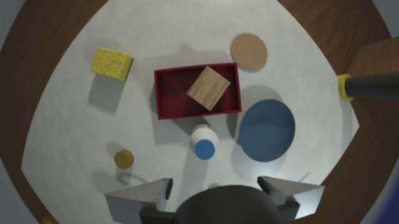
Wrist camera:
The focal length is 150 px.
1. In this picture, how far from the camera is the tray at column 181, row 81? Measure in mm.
347 mm
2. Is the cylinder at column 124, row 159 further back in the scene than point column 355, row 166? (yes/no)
no
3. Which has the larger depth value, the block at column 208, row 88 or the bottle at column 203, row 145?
the block
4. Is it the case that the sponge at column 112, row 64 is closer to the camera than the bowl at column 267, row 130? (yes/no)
yes
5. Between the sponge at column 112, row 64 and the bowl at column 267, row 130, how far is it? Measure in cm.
40.3 cm
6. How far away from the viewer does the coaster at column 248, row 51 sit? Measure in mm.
341 mm
